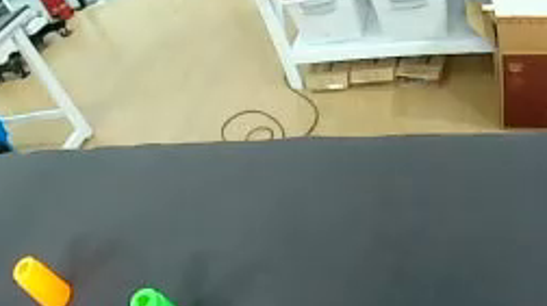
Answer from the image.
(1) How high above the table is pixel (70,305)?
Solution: 0.0 cm
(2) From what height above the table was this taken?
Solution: 28.4 cm
